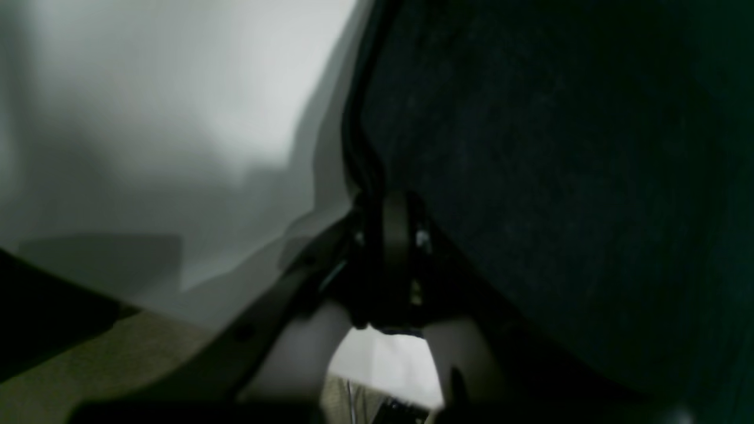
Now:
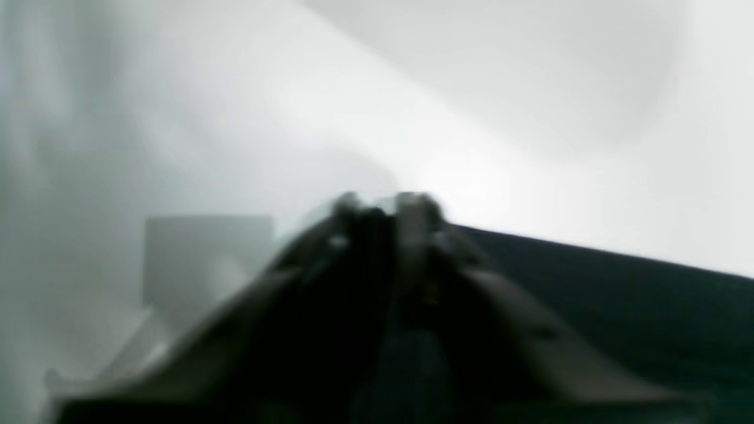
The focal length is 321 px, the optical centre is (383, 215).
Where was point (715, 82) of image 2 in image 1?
out of view
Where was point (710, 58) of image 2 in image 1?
out of view
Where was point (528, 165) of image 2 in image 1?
out of view
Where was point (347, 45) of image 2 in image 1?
out of view
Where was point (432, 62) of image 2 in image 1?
out of view
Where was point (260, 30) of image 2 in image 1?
out of view
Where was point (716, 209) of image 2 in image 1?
out of view
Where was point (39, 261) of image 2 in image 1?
out of view
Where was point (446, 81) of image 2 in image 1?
out of view
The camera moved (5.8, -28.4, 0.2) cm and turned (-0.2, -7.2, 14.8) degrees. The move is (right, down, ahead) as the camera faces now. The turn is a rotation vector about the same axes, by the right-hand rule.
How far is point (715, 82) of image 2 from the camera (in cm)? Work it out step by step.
Match in image 1: out of view, so can't triangulate
Depth by eye: about 11.7 cm
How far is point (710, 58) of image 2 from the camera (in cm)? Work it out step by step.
Match in image 1: out of view, so can't triangulate
Depth by eye: about 11.7 cm
